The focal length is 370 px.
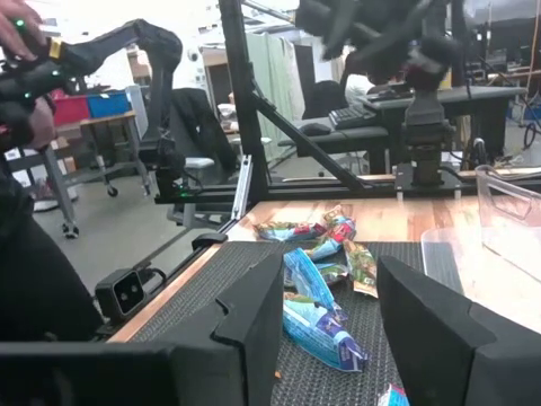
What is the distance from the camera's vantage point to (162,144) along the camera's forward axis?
0.895 metres

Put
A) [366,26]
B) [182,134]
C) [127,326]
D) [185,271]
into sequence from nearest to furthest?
[366,26], [127,326], [185,271], [182,134]

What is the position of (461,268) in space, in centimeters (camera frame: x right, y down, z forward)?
(24.5, 8.4, 45.3)

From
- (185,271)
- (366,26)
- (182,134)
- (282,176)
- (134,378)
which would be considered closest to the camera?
(134,378)

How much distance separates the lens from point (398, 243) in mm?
548

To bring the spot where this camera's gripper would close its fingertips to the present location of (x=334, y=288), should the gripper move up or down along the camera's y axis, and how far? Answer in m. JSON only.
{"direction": "down", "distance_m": 0.088}

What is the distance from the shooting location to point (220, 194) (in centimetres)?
92.2

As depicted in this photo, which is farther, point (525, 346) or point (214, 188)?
point (214, 188)

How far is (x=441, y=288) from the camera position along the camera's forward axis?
0.261 feet

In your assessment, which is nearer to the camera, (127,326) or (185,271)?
(127,326)

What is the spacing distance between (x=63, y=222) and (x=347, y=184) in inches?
141.10

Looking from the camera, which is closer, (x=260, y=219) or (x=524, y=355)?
(x=524, y=355)

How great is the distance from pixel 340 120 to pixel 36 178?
3.502 m

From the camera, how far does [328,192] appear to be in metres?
0.796

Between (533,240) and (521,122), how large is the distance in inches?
191.77

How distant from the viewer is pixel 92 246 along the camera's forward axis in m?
3.199

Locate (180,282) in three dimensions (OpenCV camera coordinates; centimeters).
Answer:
(-12.7, 11.3, 53.4)

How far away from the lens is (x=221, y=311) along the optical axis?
0.232 ft

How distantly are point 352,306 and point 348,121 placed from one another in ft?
3.262

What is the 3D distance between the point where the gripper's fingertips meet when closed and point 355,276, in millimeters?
358

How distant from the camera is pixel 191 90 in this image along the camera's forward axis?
224.8cm

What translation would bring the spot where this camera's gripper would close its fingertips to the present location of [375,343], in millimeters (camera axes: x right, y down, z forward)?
(85, 118, 243)

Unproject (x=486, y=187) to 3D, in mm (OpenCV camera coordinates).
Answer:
(290, -20, 473)

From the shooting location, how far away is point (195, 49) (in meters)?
4.748

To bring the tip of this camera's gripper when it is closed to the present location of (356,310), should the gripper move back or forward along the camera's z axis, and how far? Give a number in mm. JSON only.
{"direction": "forward", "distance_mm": 297}

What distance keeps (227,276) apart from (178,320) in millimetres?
104

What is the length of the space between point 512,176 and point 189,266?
651mm
